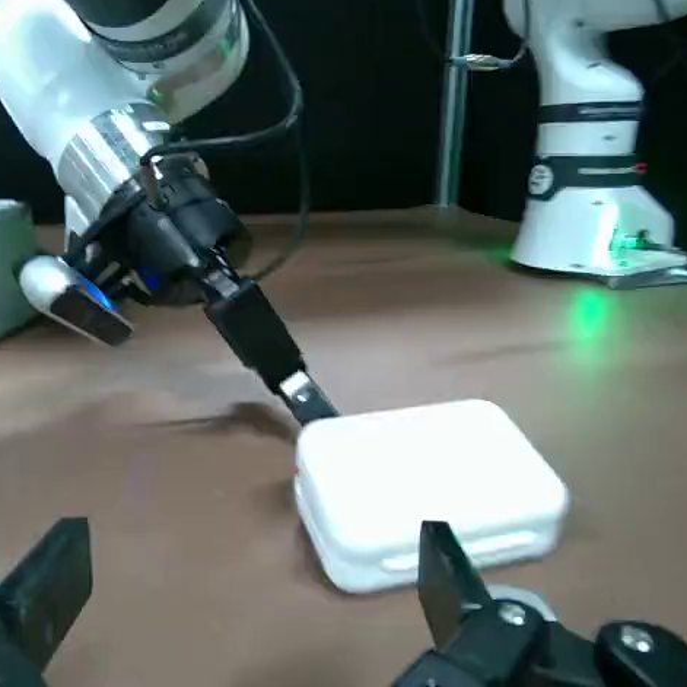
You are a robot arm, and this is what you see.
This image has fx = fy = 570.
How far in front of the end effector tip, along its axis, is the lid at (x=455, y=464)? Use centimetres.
9.7 centimetres
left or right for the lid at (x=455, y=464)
Right
